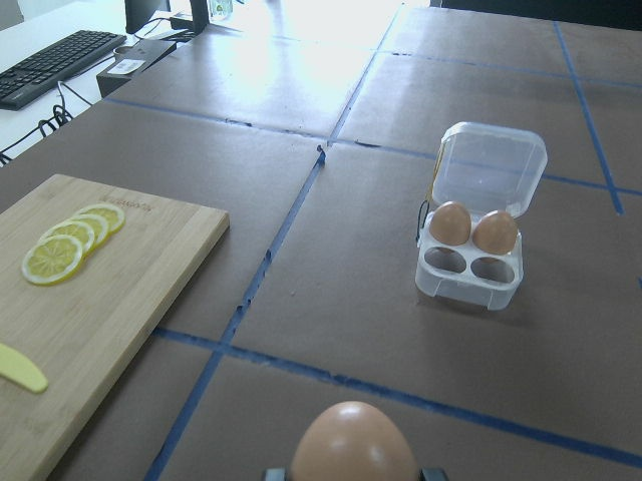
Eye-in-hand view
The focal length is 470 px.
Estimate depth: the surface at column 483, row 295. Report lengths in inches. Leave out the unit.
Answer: 18.1
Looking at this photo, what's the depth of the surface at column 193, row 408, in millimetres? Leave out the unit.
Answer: 376
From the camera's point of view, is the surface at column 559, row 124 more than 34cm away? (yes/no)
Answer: yes
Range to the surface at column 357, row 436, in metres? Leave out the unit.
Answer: 0.162
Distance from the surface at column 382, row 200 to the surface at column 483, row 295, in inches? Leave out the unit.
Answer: 7.7
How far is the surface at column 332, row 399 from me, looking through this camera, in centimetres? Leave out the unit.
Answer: 38.7
